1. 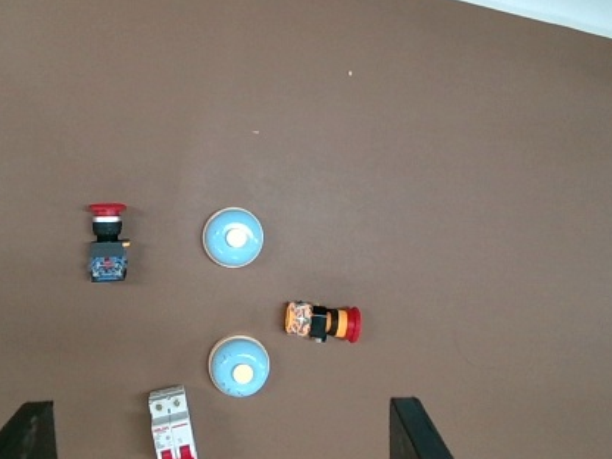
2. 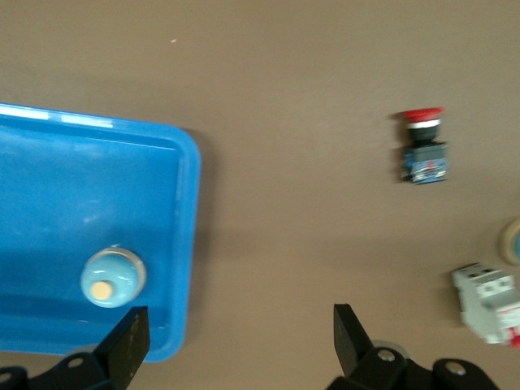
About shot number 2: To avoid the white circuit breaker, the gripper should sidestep left.
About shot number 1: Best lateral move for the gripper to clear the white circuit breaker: right.
